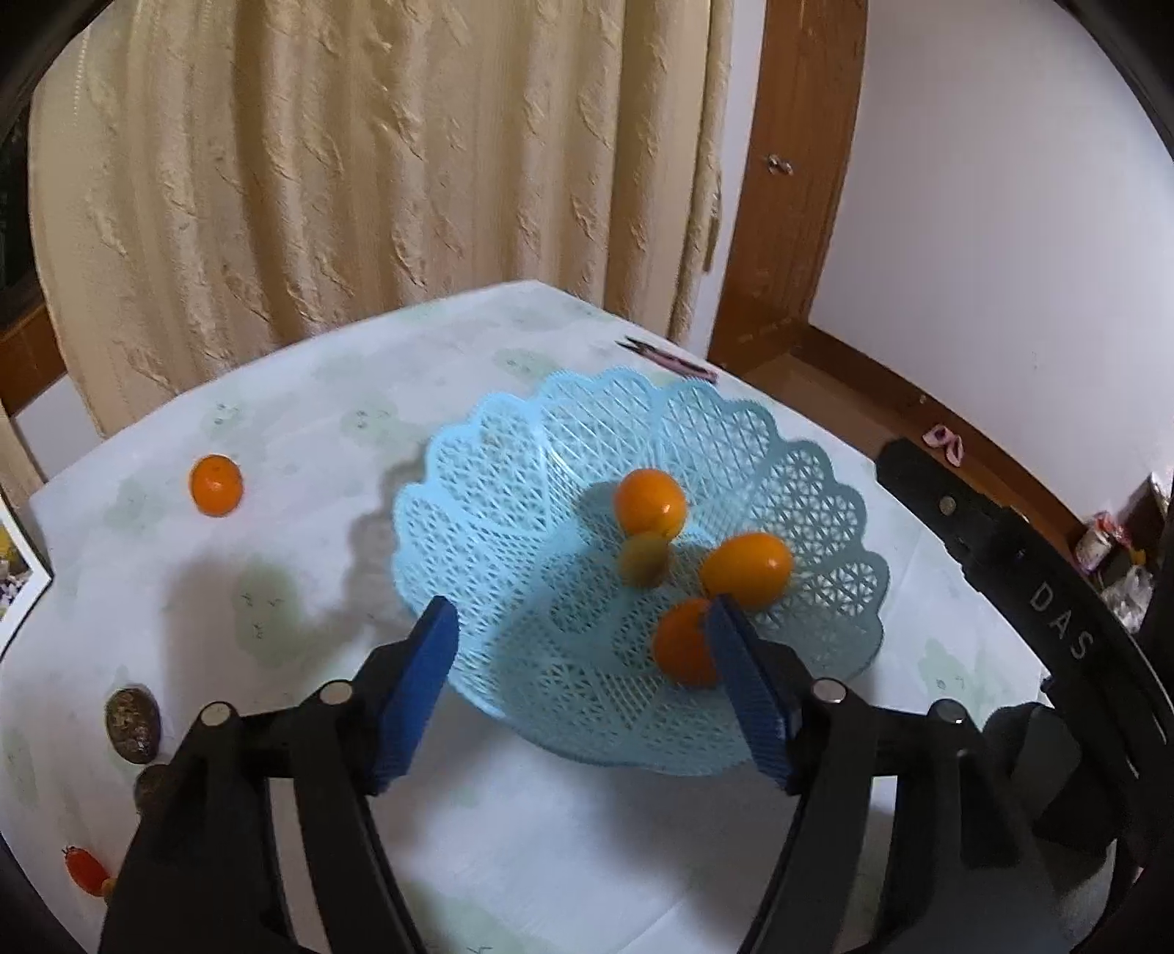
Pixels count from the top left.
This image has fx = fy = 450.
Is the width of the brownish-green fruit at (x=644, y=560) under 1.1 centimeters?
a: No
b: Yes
a
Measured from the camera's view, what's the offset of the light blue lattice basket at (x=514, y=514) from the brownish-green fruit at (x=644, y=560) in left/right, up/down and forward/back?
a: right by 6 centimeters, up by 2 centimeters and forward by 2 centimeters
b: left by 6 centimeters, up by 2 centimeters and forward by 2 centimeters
b
